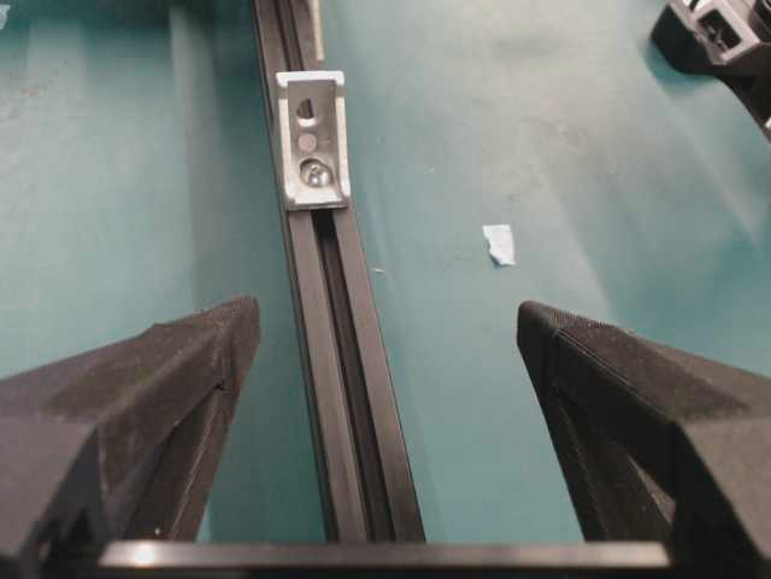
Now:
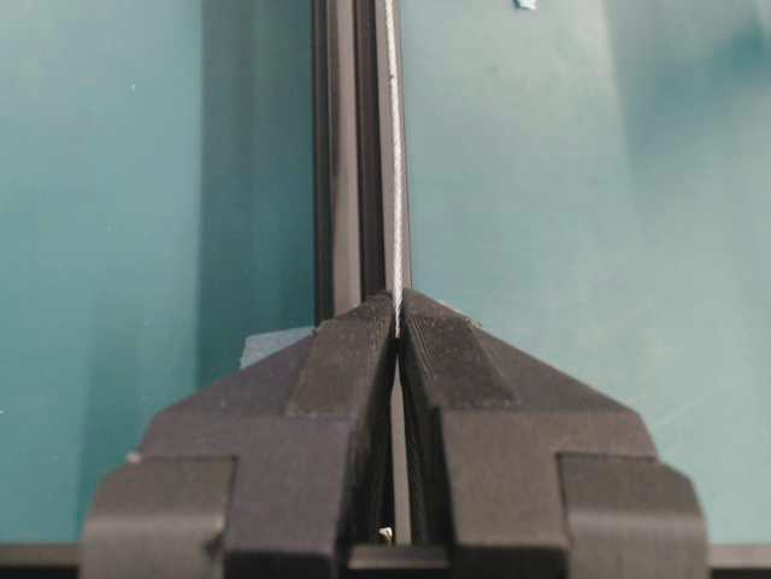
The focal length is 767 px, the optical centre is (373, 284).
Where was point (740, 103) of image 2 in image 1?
[748, 305]
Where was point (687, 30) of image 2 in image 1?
[672, 249]
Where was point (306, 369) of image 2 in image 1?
on the gripper
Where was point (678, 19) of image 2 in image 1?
[661, 241]
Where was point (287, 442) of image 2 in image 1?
moved
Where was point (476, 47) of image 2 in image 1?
[467, 310]
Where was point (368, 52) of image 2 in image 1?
[352, 343]
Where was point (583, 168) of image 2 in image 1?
hidden
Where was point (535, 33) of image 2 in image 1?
[522, 284]
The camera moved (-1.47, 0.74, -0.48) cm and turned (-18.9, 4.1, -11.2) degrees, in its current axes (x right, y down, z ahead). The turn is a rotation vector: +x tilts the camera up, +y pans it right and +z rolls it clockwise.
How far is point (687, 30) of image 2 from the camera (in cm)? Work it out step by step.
In image 1: (672, 249)
Lens distortion: small
Corrected for the turn = (672, 249) rotated by (18.9, -4.1, 11.2) degrees = (652, 46)
Shift in x = 652 - 687 = -35 px
Pixels from centre = 652 - 373 = 279 px
Depth = (focal length × move right - pixels from centre × move ahead) / shift = (767 × (-1.47) - 279 × (-0.48)) / (-35) = (-1127.49 - (-133.92)) / (-35) = -993.57 / (-35) = 28.4 cm
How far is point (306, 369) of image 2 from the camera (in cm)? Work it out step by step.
In image 1: it moves with the camera, so can't triangulate
Depth by eye ≈ 8.6 cm
